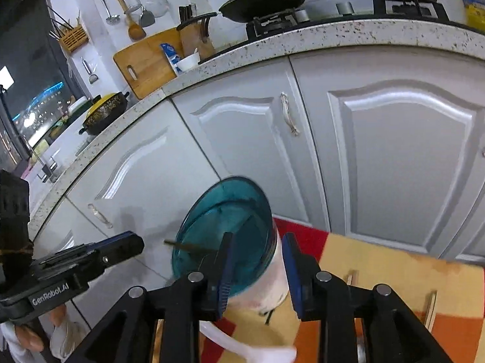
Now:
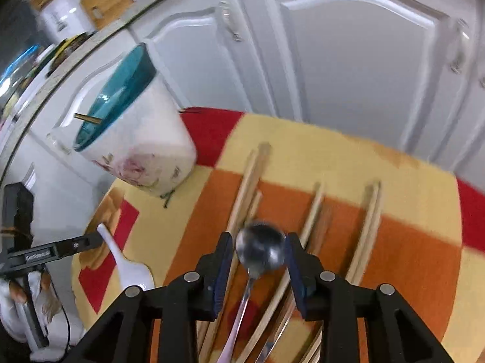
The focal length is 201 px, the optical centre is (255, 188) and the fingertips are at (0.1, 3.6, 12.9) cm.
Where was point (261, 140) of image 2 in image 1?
[349, 264]
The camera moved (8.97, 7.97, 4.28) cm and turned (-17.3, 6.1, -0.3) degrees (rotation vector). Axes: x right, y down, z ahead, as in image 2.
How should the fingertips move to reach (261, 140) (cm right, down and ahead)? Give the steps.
Same point in image 1: (349, 264)
Lens distortion: too large to triangulate
Depth ≈ 21.5 cm
Right of the camera = (x - centre x) · depth / focal length = (261 - 255) · 21.5 / 201 = 0.6 cm
Down from the camera = (y - centre y) · depth / focal length = (140 - 188) · 21.5 / 201 = -5.1 cm
From the fingertips = (right, down, depth) - fingertips = (0.6, -5.1, 21.5) - (0.1, 3.6, 12.9) = (0.5, -8.7, 8.6) cm
Is that point where the fingertips would close? no
